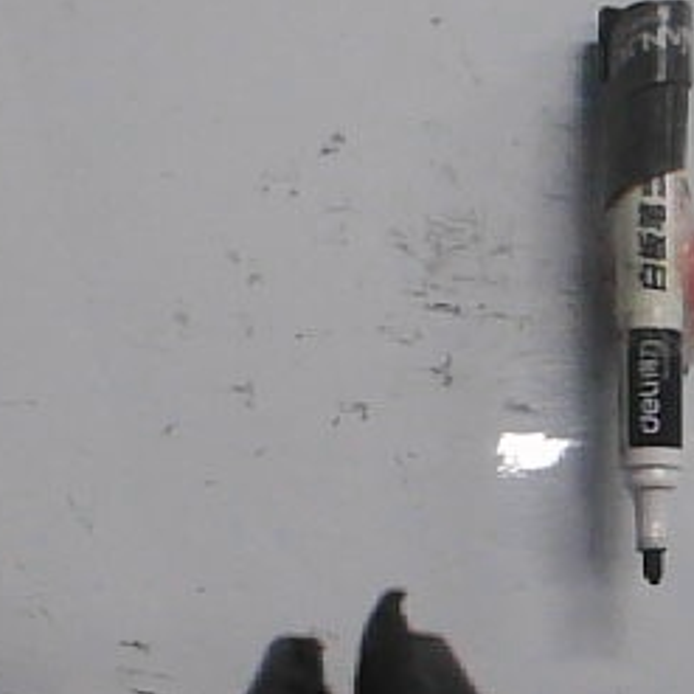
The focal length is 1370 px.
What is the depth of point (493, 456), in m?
0.34
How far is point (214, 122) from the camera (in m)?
0.35
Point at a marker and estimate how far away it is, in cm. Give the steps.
Pixel: (647, 40)
Edge pixels: (643, 4), (658, 580)
Apparent span = √((658 - 643)² + (580 - 4)²) = 576 px
Real span ≈ 13.6 cm
Distance from the camera = focal length × real span / apparent span = 1370 × 13.6 / 576 = 32.3 cm
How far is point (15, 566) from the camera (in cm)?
34.1
